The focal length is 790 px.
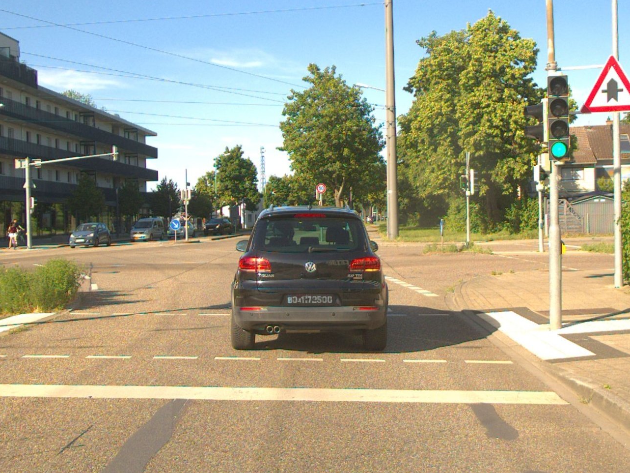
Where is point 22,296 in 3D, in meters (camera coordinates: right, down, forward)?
(-4.83, 0.94, 13.20)

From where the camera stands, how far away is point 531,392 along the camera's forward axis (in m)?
7.19

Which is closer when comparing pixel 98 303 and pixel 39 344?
pixel 39 344

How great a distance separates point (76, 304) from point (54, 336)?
3.32 meters

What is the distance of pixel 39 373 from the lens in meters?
7.85

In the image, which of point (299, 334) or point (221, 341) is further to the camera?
point (221, 341)

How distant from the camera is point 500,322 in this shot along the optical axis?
11.7 meters

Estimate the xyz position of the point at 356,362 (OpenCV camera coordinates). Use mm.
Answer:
(455, 1308, 8707)

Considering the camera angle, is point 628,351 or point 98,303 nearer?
point 628,351

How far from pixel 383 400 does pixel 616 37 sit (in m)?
10.4

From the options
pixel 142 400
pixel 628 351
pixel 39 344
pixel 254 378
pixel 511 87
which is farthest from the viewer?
pixel 511 87

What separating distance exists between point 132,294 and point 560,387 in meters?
10.4

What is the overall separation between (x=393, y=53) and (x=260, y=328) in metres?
35.8

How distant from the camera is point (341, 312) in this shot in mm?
8471

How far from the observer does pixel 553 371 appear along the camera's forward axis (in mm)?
8125

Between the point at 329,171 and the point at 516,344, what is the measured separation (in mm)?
48889

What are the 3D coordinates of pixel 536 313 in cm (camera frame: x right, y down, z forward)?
(344, 115, 1229)

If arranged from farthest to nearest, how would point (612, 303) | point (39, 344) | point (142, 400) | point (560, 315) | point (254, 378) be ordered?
point (612, 303) → point (560, 315) → point (39, 344) → point (254, 378) → point (142, 400)

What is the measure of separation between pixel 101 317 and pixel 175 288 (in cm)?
478

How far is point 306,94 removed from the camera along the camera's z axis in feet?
197

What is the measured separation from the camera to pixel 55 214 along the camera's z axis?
236ft

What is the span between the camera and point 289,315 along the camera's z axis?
8462 millimetres

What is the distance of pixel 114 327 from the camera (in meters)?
11.2
